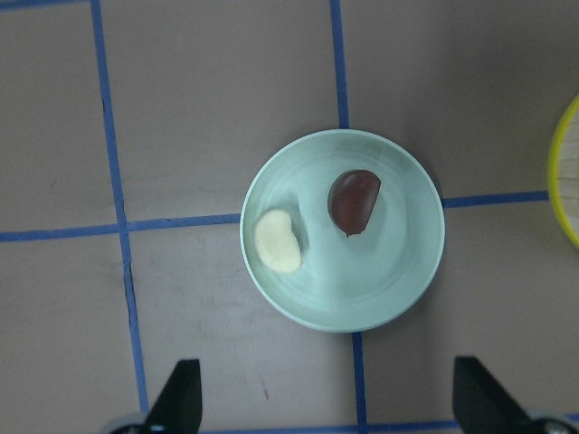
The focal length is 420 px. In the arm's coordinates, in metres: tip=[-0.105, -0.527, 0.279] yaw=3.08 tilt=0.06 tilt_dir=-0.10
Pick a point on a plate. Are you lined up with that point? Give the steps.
Plate: pixel (355, 282)
Going straight down, the gripper lands at: (320, 245)
Gap right in the image ≈ 0.035 m
Gap up in the image ≈ -0.039 m
Image right, in the arm's axes = (cos(yaw), sin(yaw)) = (cos(3.08), sin(3.08)) = (-0.998, 0.062)
Image up, in the arm's axes = (-sin(yaw), cos(yaw)) = (-0.062, -0.998)
Move = gap right · image right + gap up · image up = 0.035 · (-0.998, 0.062) + (-0.039) · (-0.062, -0.998) = (-0.033, 0.041) m
Target = tip + move = (-0.105, -0.527) + (-0.033, 0.041) = (-0.138, -0.486) m
Distance to move = √((-0.033)² + 0.041²) = 0.053 m
Lined up (within 0.02 m)? 0.053 ≥ 0.02, so no
